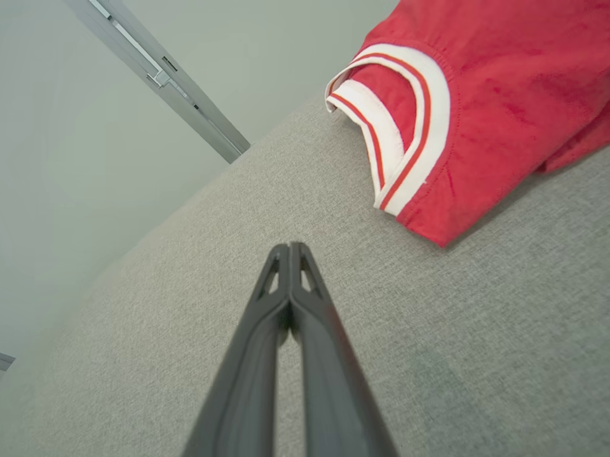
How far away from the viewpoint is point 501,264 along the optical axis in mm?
150

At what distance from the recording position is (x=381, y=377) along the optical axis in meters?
0.151

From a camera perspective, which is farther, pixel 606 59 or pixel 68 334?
pixel 68 334

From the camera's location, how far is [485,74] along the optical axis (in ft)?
0.556

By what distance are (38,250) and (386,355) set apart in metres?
0.860

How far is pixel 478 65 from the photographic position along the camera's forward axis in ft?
0.572

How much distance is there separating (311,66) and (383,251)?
58.9cm

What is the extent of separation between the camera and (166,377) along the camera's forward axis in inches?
8.98

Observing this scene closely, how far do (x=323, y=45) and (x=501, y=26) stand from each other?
544mm

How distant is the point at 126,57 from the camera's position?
538 millimetres

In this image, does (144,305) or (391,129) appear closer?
(391,129)

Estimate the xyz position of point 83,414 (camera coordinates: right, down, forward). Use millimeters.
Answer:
(-205, 174, 266)

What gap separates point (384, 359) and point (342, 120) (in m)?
0.218

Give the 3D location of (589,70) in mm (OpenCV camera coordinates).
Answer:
(128, -71, 144)

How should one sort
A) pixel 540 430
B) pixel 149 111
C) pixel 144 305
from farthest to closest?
pixel 149 111, pixel 144 305, pixel 540 430

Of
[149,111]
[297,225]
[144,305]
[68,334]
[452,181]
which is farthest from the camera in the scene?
[149,111]

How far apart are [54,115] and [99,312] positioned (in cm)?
43.3

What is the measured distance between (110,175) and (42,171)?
0.131m

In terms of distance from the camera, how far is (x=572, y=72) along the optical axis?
0.145 meters

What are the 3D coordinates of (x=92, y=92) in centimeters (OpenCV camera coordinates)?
(-40.5, -25.9, 55.2)

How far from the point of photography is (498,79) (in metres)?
0.163

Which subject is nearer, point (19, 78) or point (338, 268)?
point (338, 268)

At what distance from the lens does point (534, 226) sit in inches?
5.96
